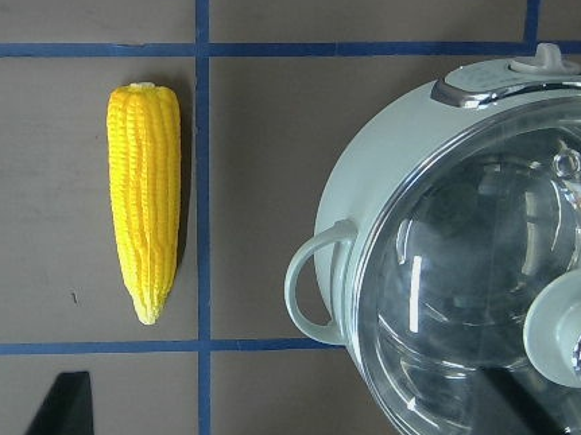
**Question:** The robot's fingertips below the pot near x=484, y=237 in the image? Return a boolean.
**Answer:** true

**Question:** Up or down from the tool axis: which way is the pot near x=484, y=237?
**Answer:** down

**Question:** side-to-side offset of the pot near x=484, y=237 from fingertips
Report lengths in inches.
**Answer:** right by 6.4

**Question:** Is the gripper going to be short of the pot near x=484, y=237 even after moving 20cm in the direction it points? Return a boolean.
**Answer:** true

